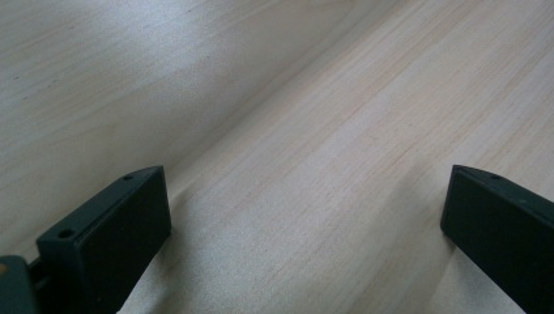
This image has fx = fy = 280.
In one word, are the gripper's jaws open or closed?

Open

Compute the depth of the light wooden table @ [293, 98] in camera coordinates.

Roughly 15 cm.

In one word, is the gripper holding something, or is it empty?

Empty

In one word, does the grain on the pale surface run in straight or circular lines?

Straight

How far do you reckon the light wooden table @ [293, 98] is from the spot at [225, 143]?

~4 cm

